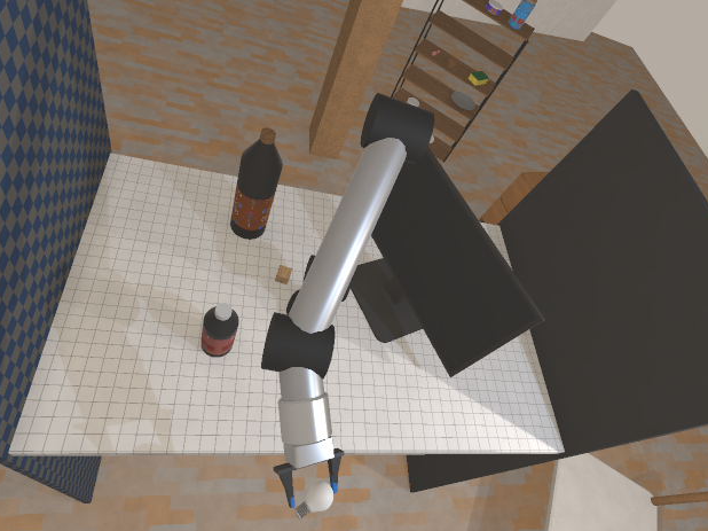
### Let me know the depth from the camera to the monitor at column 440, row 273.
It's roughly 92.3 centimetres from the lens.

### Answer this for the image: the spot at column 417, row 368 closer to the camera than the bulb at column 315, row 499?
no

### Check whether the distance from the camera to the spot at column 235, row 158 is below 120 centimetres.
no

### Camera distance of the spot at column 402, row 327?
Looks like 109.0 centimetres.

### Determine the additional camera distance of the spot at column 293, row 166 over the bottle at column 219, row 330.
About 169.5 centimetres.

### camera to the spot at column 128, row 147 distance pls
Estimated at 220.0 centimetres.

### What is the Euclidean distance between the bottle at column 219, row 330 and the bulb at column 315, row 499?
It comes to 36.0 centimetres.

